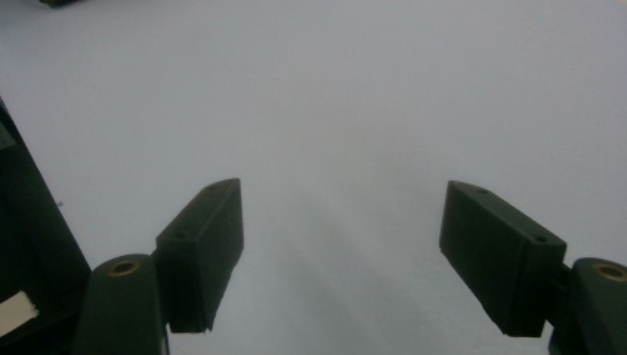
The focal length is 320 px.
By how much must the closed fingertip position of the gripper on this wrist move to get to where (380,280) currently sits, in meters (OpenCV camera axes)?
(0.028, 0.049, 0.061)

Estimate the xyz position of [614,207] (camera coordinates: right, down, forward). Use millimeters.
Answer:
(185, 19, 196)

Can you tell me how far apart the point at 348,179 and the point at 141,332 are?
0.164 m

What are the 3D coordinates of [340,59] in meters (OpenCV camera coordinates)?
(0.023, -0.096, 0.261)

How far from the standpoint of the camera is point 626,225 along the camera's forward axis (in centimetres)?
19.0

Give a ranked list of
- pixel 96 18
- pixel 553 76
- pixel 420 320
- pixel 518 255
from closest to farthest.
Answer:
1. pixel 518 255
2. pixel 420 320
3. pixel 553 76
4. pixel 96 18

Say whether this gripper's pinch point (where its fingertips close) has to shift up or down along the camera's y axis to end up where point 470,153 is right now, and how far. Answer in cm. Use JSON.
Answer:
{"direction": "up", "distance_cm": 2.3}

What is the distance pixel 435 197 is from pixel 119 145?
0.689 feet

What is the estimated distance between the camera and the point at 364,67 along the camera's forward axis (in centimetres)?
25.7

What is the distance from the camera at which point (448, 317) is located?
6.44 inches

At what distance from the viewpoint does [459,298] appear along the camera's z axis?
168mm

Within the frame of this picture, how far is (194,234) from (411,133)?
0.186 metres

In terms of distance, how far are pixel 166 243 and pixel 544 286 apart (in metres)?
0.081

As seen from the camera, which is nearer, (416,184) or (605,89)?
(416,184)

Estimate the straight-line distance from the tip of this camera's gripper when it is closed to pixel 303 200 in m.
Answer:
0.085

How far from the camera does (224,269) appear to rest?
8.3cm

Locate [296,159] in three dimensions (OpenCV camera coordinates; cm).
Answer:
(-1.1, -1.2, 21.2)

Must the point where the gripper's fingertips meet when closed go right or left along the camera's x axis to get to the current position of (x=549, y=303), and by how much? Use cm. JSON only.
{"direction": "right", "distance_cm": 4.2}

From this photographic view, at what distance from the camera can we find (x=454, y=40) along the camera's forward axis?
10.86 inches

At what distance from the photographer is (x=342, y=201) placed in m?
0.197

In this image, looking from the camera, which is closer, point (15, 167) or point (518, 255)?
point (518, 255)

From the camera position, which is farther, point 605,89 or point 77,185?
point 605,89

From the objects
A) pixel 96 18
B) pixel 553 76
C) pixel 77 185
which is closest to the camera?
pixel 77 185

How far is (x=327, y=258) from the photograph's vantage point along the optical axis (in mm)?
179

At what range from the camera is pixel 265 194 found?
199mm

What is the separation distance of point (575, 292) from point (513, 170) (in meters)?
0.171

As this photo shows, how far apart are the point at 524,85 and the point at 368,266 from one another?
195mm
